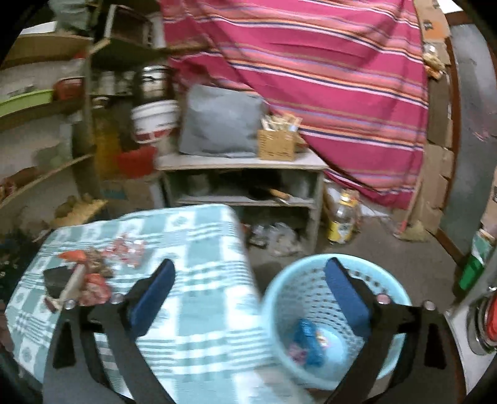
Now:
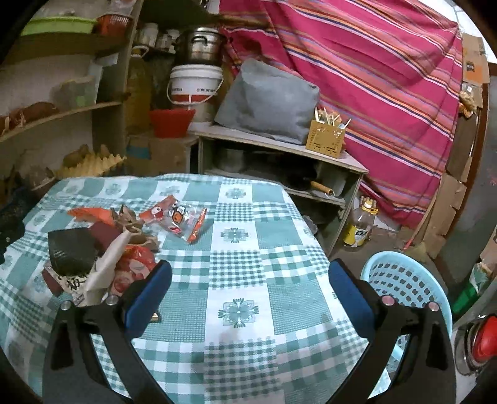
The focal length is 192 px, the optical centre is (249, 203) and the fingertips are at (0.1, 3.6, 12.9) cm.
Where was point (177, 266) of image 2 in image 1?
[124, 286]
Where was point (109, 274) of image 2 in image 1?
[74, 292]
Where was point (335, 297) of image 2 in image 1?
[240, 308]
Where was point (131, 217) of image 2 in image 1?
[95, 254]
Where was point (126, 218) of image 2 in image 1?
[91, 255]
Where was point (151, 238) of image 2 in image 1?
[107, 268]
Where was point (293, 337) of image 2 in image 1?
[189, 340]
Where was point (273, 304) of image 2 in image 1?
[180, 312]
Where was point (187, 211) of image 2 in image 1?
[132, 245]
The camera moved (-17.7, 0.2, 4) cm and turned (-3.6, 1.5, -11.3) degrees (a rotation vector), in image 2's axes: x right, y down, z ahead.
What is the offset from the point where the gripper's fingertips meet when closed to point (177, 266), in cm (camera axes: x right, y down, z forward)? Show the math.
Same point in image 1: (124, 286)
Lens distortion: too large to triangulate
Depth by eye ≈ 25.5 cm
Right of the camera ≈ -10.4 cm
Down from the camera ≈ 9.2 cm
From the fingertips = (right, down, depth) - fingertips = (-10.4, 9.2, 25.5) - (0.1, 3.6, 12.9) = (-10.5, 5.6, 12.6) cm
Between the fingers? no
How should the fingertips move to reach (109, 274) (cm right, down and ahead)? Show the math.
Same point in image 1: (74, 292)
Lens distortion: too large to triangulate
Depth by eye ≈ 15.1 cm
Right of the camera ≈ -14.8 cm
Down from the camera ≈ 7.4 cm
From the fingertips = (right, down, depth) - fingertips = (-14.8, 7.4, 15.1) - (0.1, 3.6, 12.9) = (-14.9, 3.8, 2.2) cm
Between the fingers? no
